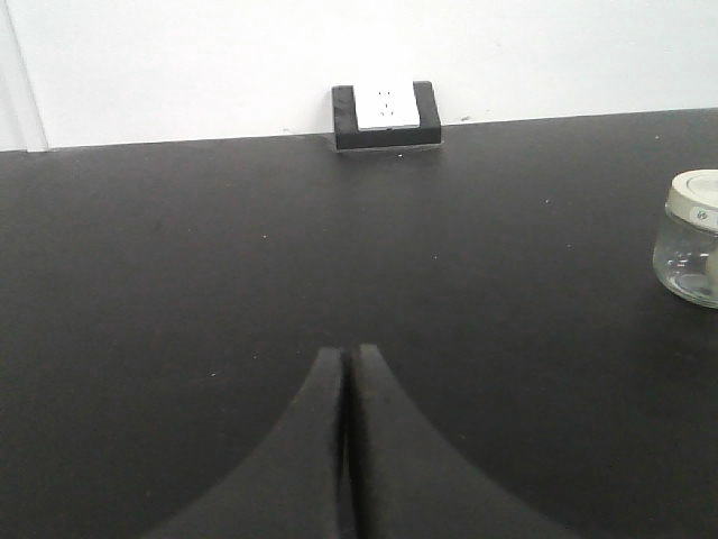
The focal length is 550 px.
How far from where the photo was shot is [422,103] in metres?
0.776

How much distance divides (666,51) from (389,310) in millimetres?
677

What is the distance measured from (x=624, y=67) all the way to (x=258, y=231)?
2.031 ft

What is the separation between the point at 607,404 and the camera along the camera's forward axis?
1.039 ft

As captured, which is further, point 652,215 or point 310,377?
point 652,215

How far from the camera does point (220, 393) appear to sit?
1.111 ft

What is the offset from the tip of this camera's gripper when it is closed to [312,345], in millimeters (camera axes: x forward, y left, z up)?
(255, 24, -38)

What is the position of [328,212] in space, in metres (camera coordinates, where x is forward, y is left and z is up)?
(0.570, 0.019, 0.033)

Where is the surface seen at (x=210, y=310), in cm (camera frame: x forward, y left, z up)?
(41.8, 10.3, -4.9)

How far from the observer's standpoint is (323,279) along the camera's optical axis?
45.3cm

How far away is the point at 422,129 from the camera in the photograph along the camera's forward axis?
0.752 metres

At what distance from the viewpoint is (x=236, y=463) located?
0.959 ft

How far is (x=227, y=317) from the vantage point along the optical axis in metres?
0.410

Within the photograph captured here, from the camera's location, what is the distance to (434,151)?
73.1cm

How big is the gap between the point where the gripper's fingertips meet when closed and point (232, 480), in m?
0.052

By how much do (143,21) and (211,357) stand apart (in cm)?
55.5

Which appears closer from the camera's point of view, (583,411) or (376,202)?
(583,411)

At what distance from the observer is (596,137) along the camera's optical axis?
74.7 cm

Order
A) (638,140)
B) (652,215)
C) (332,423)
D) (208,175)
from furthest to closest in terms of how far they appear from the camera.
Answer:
(638,140) → (208,175) → (652,215) → (332,423)

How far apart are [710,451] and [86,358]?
372 millimetres

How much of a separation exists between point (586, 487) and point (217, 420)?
197 mm

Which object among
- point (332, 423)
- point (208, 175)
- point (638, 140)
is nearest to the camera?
point (332, 423)

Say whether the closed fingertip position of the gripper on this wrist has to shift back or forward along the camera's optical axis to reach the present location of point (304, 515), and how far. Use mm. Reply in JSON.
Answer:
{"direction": "back", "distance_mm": 60}

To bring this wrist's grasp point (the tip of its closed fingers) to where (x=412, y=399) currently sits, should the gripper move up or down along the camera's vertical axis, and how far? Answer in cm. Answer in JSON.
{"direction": "down", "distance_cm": 6.1}

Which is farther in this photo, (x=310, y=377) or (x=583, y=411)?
(x=583, y=411)

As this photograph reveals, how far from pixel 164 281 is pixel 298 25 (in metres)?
0.455

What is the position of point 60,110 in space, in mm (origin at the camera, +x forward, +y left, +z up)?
(783, 403, 189)
